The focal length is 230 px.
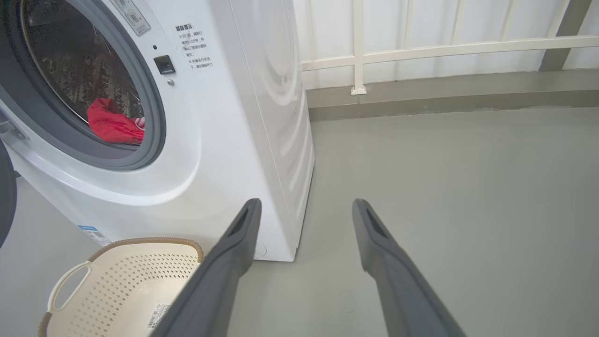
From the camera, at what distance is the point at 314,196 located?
691 mm

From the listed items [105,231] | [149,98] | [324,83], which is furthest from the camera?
[324,83]

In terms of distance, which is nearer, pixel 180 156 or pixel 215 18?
pixel 215 18

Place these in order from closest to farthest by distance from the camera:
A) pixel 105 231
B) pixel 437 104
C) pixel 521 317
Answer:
1. pixel 521 317
2. pixel 105 231
3. pixel 437 104

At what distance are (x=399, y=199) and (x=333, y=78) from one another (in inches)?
27.17

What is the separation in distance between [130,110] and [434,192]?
0.784 metres

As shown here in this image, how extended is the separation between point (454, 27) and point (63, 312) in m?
1.441

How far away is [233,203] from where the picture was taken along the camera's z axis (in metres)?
0.415

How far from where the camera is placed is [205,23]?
0.239m

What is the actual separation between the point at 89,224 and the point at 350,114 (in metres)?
0.953

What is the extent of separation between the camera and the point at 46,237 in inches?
30.69

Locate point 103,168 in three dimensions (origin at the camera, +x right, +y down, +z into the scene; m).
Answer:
(-0.390, 0.000, 0.448)

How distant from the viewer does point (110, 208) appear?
49.4 centimetres

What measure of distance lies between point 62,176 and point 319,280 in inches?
23.17

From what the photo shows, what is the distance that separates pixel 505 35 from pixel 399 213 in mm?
878

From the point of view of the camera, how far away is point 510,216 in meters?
0.520

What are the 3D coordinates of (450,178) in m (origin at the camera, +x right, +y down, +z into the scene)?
(0.432, 0.029, 0.651)

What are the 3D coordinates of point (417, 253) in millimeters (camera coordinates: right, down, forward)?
(256, 186, 496)

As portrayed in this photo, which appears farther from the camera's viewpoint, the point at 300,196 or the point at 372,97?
the point at 372,97

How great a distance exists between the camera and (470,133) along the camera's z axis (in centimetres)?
79.8

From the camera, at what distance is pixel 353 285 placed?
470 mm

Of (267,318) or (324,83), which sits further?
(324,83)

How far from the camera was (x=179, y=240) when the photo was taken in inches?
18.70
